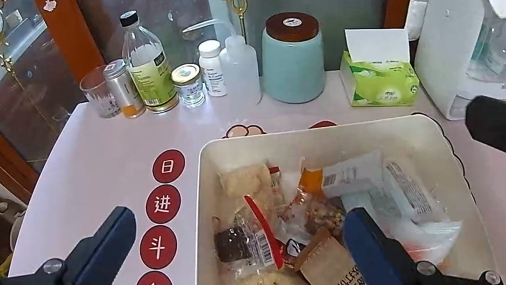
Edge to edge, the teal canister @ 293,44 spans 10.1 centimetres.
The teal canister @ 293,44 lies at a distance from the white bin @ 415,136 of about 22.6 centimetres.
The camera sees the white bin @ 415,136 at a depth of 32.4 centimetres.
